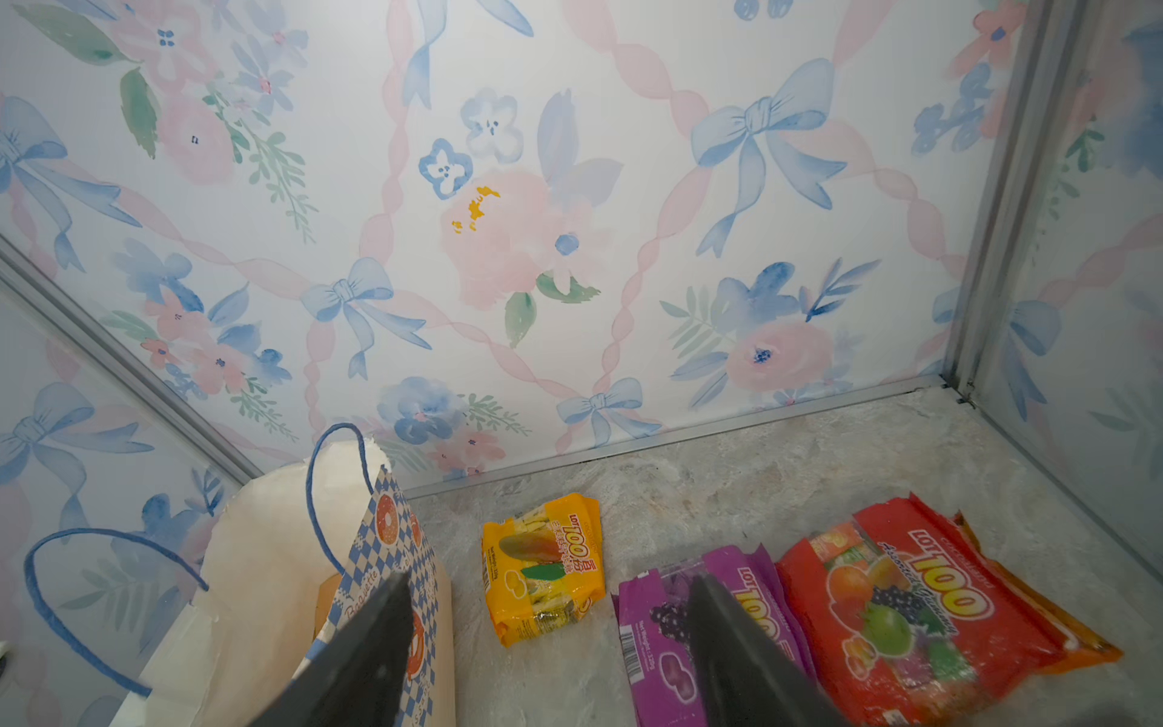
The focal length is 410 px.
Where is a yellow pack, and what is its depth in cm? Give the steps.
Pixel: (543, 551)
Endpoints: (485, 589), (601, 549)
Span in pixels = sqrt((601 - 485)^2 + (589 - 549)^2) = 123 px
True span ≈ 15.4 cm
Depth = focal length * true span / span in pixels = 410 * 15.4 / 123 = 51.3 cm
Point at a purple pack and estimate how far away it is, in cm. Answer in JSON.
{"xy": [652, 597], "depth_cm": 44.3}
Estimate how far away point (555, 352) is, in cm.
62.1
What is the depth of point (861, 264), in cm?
52.2
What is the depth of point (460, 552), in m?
0.646
